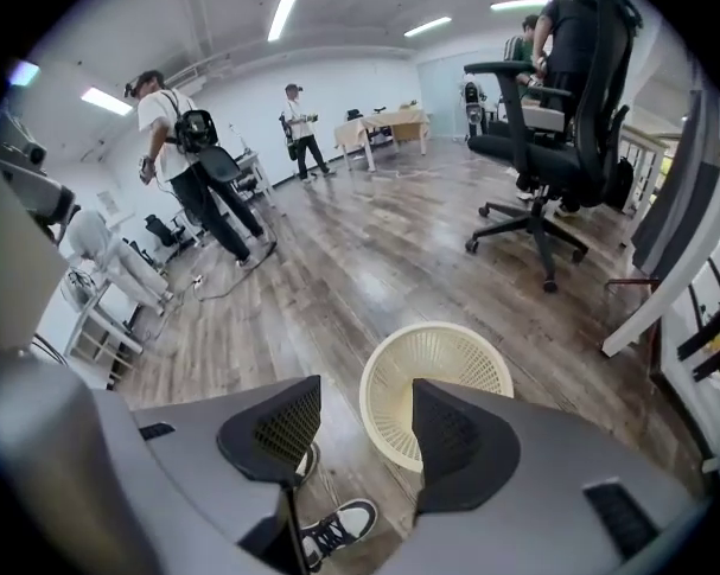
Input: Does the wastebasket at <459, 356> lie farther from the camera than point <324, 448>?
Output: Nope
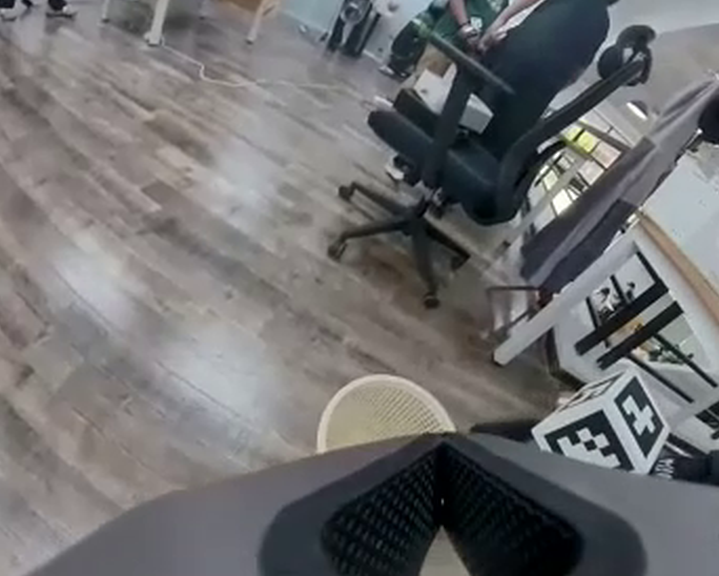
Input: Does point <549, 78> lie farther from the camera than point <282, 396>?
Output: Yep
